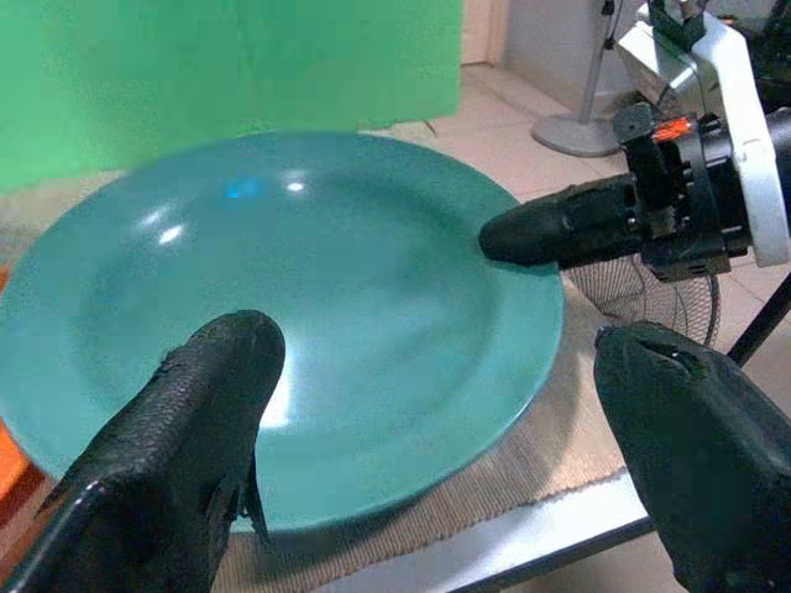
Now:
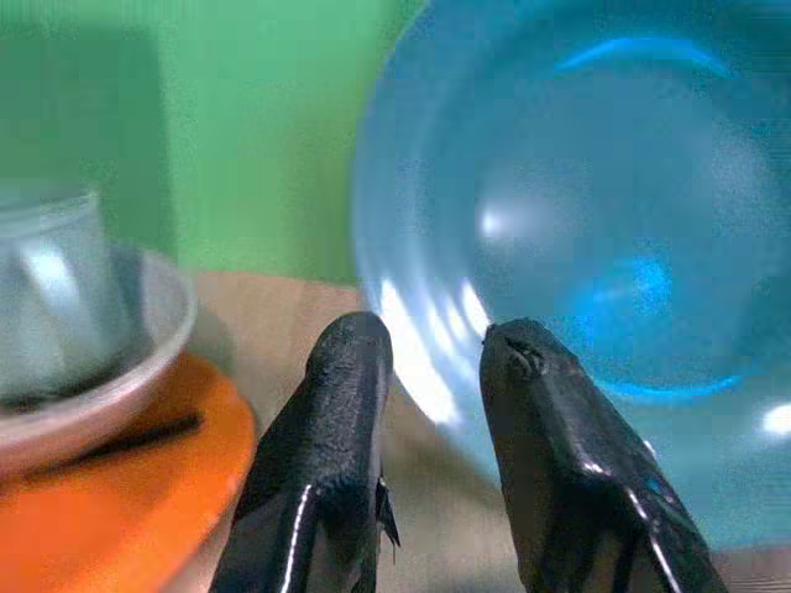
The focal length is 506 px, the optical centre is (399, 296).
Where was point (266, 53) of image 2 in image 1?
out of view
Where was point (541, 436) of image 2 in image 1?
on the gripper
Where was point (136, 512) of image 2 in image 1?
out of view
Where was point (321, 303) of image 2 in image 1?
hidden
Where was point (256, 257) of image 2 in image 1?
[58, 154]
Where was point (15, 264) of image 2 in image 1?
out of view
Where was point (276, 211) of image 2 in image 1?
[51, 89]
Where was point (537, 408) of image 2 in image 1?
on the gripper
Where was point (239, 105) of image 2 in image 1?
out of view
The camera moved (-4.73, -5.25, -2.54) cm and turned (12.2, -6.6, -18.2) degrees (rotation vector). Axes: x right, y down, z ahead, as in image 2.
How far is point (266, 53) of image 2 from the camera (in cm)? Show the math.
Same point in image 1: out of view, so can't triangulate
Depth ≈ 34.9 cm
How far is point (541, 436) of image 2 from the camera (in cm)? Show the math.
Same point in image 1: it moves with the camera, so can't triangulate
Depth ≈ 6.7 cm
